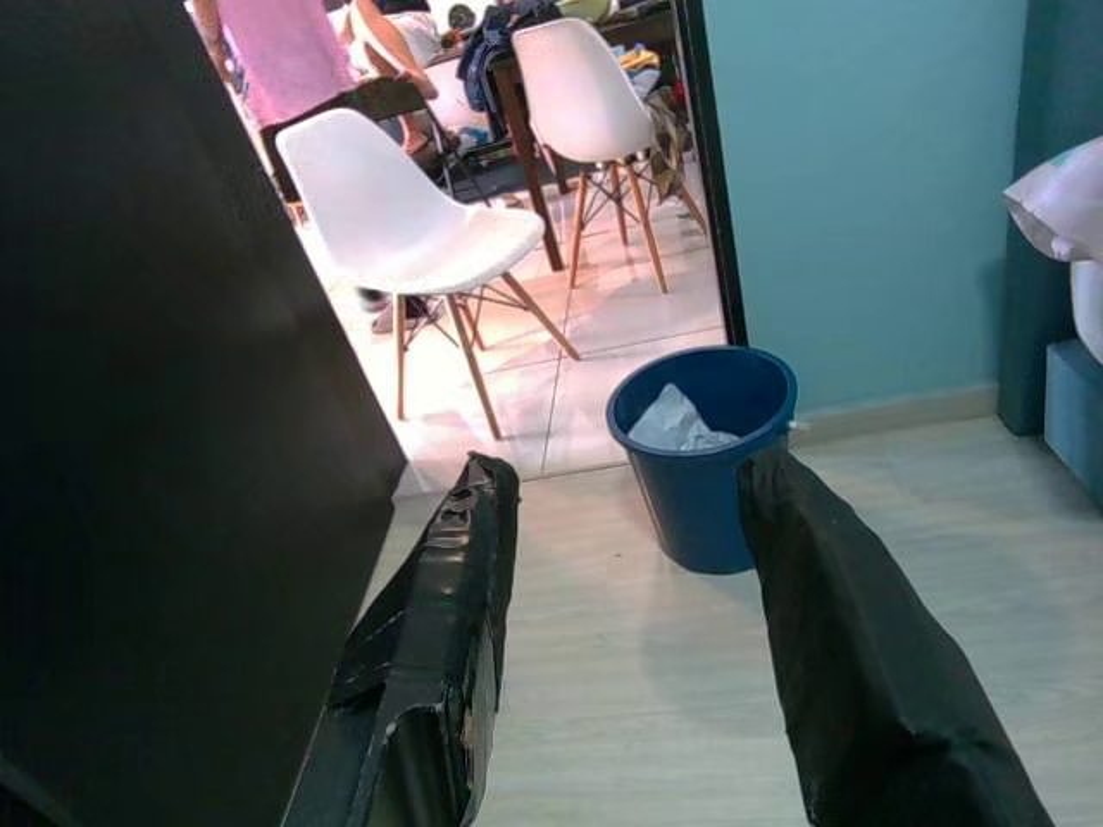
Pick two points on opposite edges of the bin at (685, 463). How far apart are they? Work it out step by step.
Actual size ≈ 33.3 cm
Edge pixels: (663, 547), (717, 347)
Apparent size = √((717 − 663)² + (547 − 347)²) = 207 px
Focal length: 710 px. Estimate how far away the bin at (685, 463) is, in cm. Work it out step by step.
Distance = focal length × actual size / apparent size = 710 × 33.3 / 207 = 114.2 cm
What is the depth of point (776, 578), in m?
0.090
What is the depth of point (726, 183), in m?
1.078
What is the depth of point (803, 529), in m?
0.083
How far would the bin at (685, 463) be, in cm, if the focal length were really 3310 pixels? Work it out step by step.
Distance = focal length × actual size / apparent size = 3310 × 33.3 / 207 = 532.5 cm
